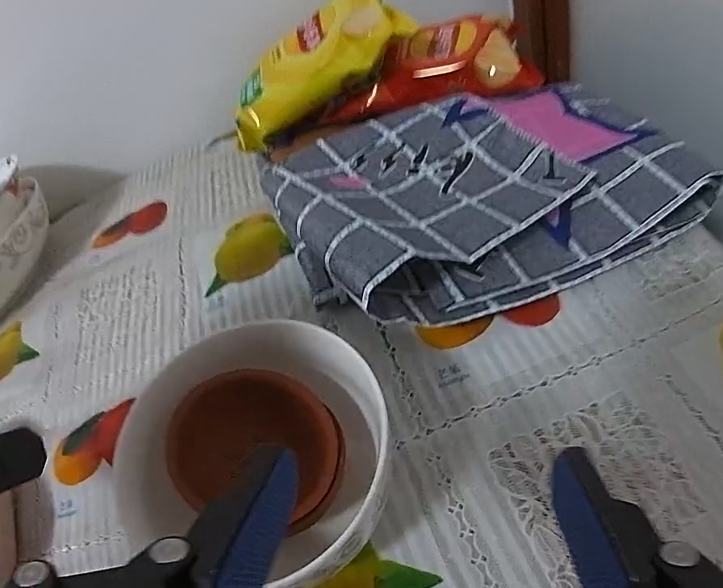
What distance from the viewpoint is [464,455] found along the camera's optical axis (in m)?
0.218

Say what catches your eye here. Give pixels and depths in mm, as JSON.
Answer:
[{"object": "small brown dish", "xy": [245, 423], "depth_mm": 199}, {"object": "folded grey checked cloth", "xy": [479, 205], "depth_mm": 290}, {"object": "white bowl", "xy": [358, 391], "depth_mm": 199}]

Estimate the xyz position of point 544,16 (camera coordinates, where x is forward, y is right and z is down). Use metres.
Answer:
(0.511, 0.210, -0.344)

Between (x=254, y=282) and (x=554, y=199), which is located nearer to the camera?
(x=554, y=199)

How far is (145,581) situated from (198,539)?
14mm

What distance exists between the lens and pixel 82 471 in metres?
0.257

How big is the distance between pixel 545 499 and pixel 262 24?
1.684 feet

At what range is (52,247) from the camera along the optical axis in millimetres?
464

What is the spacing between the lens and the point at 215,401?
0.202 m

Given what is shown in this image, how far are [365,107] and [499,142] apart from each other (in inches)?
5.92

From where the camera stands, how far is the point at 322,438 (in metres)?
0.197

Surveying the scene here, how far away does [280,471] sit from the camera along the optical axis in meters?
0.099

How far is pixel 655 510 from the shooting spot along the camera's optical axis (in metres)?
0.171

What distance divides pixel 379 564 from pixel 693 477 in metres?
0.146

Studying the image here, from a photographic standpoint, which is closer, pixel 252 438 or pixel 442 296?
pixel 252 438

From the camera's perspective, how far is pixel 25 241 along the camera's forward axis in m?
0.384

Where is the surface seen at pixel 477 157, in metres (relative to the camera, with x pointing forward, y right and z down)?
(0.323, 0.077, -0.093)

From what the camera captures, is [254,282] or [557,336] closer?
[557,336]
